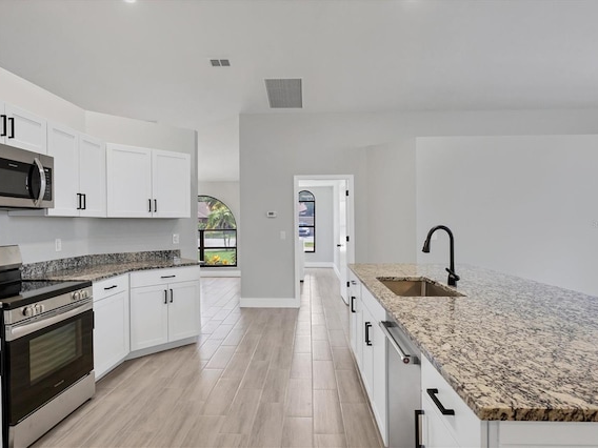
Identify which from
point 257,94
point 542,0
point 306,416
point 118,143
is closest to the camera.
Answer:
point 306,416

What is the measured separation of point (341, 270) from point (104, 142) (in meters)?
4.24

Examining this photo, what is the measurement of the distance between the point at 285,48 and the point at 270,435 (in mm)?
3261

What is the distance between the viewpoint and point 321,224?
10.3 metres

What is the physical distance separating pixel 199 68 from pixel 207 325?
9.94 feet

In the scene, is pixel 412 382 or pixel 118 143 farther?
pixel 118 143

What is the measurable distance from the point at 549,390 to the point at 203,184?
30.3 feet

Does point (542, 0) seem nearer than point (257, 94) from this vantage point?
Yes

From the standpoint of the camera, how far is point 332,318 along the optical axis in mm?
4659

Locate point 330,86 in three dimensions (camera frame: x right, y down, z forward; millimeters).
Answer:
(384, -1715, 4337)

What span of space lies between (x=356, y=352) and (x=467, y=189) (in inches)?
116

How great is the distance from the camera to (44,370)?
2026mm

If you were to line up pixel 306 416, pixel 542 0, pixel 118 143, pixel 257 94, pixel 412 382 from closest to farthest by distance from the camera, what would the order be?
pixel 412 382 → pixel 306 416 → pixel 542 0 → pixel 118 143 → pixel 257 94

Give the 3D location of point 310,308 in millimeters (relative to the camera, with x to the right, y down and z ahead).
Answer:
(163, 1276, 5228)

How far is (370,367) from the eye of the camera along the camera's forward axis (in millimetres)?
2229

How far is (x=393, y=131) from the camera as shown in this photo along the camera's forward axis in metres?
5.35

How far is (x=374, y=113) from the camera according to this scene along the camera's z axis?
534 centimetres

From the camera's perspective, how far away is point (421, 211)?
4678mm

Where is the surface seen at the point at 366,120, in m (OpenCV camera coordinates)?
(1.04, -1.59, 5.35)

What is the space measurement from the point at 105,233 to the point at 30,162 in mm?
1341

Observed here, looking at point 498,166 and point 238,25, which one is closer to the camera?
point 238,25

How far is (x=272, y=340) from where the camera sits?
12.4ft

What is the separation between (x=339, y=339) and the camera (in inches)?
149
